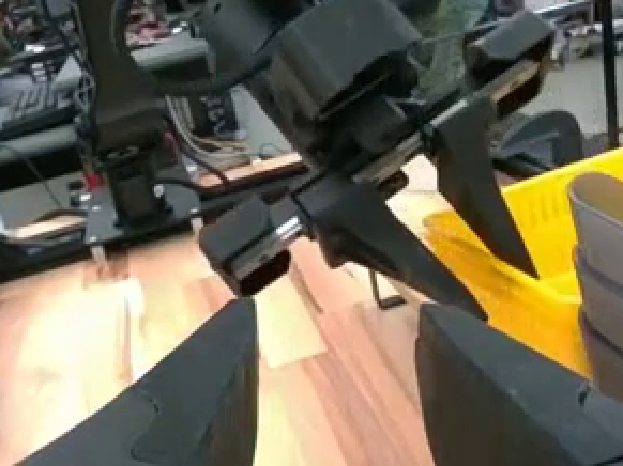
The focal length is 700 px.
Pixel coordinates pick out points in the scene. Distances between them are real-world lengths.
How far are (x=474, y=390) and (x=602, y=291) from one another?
133 millimetres

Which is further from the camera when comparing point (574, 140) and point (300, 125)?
point (574, 140)

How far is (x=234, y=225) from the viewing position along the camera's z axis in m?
0.321

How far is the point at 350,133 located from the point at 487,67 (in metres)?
0.094

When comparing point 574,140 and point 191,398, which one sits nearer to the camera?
point 191,398

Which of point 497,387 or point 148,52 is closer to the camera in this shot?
point 497,387

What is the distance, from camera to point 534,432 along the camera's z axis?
0.231 ft

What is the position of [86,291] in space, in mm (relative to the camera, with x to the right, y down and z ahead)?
(-211, 55, 643)

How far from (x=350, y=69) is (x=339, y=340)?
0.813 feet

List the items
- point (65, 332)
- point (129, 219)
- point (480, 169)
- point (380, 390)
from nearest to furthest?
point (480, 169) → point (380, 390) → point (65, 332) → point (129, 219)

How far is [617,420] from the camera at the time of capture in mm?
70

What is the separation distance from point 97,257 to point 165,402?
0.666 metres

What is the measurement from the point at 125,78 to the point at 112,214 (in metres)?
0.164

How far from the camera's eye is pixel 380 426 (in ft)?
1.274

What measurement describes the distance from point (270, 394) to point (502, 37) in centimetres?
24.9

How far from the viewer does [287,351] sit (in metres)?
0.477

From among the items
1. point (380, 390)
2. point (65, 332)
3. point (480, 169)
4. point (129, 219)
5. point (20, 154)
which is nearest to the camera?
point (480, 169)

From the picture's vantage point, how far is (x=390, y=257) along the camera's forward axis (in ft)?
0.946

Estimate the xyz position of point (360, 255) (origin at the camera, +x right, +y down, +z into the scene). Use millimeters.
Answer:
(21, 9, 296)

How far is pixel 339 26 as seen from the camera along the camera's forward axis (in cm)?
27.6

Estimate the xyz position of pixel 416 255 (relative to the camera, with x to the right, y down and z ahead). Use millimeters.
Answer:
(43, 9, 287)

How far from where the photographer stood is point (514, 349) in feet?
0.289

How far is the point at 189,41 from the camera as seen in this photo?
1126 mm
